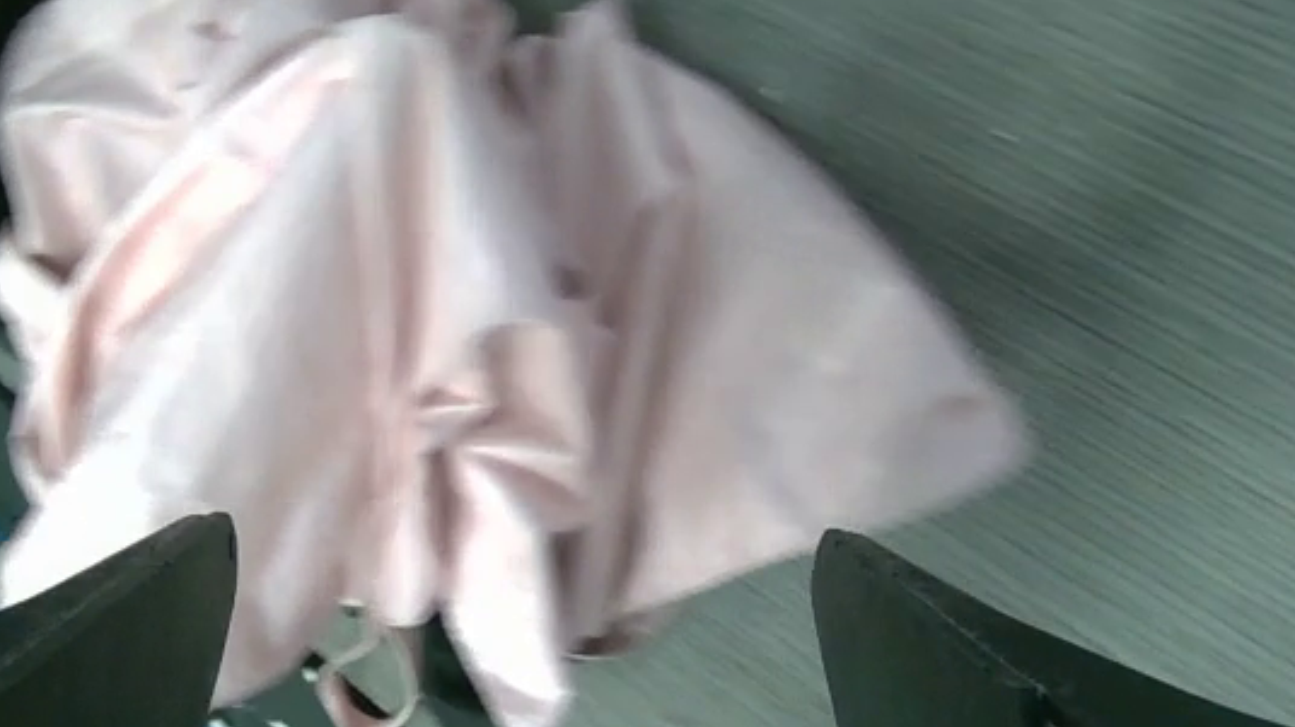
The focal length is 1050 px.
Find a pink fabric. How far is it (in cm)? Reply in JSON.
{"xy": [556, 460], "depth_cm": 18.8}
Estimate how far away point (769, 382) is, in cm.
19.8
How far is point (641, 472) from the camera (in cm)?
20.7
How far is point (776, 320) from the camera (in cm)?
19.7
